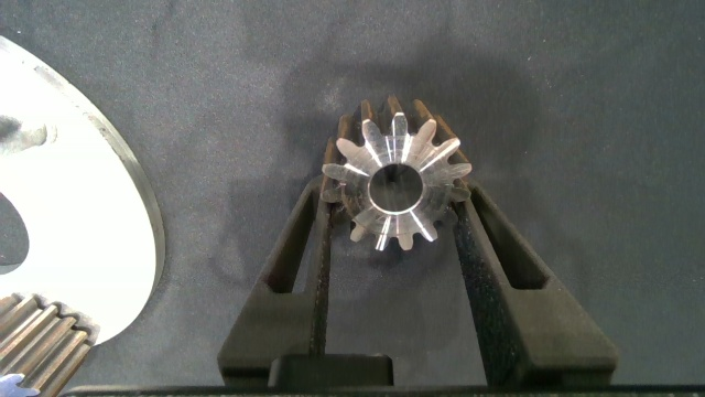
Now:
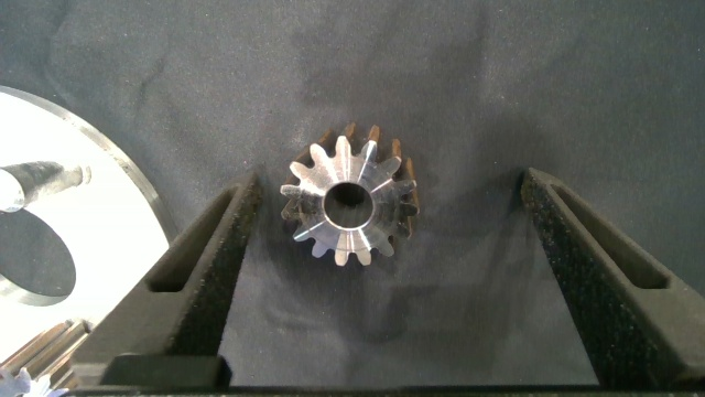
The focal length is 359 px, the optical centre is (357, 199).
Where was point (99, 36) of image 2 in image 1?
out of view
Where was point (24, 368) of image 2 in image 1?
out of view
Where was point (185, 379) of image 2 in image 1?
on the gripper
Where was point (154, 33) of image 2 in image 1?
out of view
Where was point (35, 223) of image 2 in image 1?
out of view
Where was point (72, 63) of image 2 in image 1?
out of view
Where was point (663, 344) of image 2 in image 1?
on the gripper
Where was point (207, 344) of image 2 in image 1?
on the gripper
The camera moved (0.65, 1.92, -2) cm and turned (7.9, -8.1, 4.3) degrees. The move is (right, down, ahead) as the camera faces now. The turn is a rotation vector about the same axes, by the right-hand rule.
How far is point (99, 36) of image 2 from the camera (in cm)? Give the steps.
Same point in image 1: out of view, so can't triangulate
Estimated depth ≈ 11.9 cm
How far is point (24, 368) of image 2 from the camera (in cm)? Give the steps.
Same point in image 1: out of view, so can't triangulate
Estimated depth ≈ 13.5 cm
